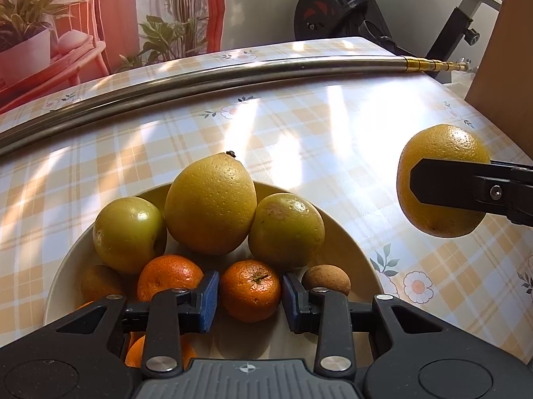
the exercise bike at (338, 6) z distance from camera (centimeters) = 96.3
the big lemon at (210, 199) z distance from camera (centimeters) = 16.2
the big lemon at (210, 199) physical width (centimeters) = 5.1
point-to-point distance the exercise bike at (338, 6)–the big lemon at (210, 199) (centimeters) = 120.6
